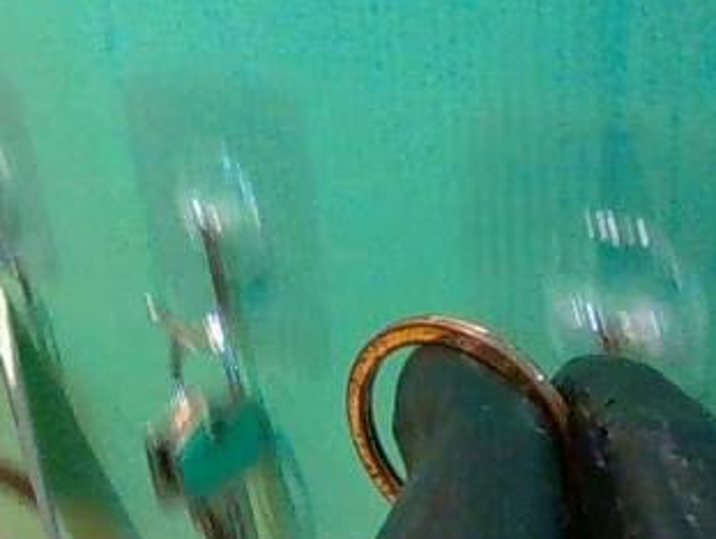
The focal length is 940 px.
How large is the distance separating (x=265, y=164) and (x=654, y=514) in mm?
117

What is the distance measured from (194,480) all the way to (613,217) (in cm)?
11.0

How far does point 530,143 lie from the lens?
0.124m

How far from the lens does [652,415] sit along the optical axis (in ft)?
0.255

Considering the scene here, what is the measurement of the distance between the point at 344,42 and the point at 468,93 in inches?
1.00

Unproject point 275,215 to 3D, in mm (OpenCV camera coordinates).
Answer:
(-15, -10, 172)

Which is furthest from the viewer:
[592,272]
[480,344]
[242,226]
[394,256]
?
[242,226]

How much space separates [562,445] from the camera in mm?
85

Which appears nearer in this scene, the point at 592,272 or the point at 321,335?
the point at 592,272

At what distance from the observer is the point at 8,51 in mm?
230

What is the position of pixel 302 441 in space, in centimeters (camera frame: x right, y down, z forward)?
(-1.1, 3.5, 19.1)

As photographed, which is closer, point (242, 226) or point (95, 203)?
point (242, 226)

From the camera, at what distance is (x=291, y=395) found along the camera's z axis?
188mm

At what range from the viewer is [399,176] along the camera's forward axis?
14.4 centimetres

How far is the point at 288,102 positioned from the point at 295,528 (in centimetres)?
9.6

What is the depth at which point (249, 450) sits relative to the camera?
0.196 meters

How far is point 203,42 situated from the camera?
0.171 m

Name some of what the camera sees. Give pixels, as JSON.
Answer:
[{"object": "brass key ring", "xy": [413, 348]}]
